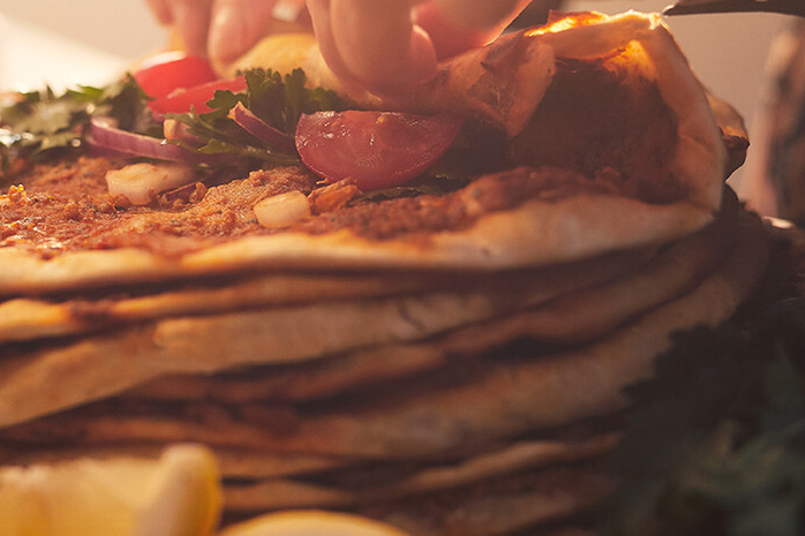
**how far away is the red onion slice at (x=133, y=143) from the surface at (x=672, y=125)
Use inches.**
~5.3 inches.

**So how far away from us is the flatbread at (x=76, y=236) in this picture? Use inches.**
~15.0 inches.

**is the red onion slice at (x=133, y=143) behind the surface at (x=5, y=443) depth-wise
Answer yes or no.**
Yes.

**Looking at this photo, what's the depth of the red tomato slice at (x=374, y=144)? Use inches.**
~15.2 inches.

